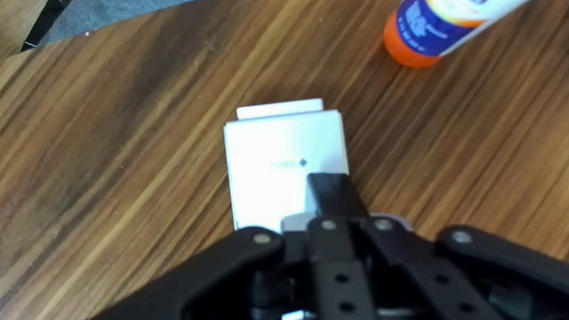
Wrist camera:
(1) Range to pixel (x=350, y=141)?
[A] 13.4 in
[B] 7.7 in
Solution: [B] 7.7 in
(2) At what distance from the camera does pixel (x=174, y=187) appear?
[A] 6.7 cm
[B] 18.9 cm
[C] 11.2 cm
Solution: [B] 18.9 cm
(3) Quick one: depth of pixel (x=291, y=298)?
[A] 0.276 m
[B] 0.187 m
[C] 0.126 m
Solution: [C] 0.126 m
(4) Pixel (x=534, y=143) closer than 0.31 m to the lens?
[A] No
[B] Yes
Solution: [B] Yes
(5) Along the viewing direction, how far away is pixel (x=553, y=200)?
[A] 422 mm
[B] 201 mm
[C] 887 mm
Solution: [B] 201 mm
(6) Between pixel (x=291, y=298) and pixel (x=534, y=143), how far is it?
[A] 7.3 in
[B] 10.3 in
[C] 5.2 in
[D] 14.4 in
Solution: [C] 5.2 in
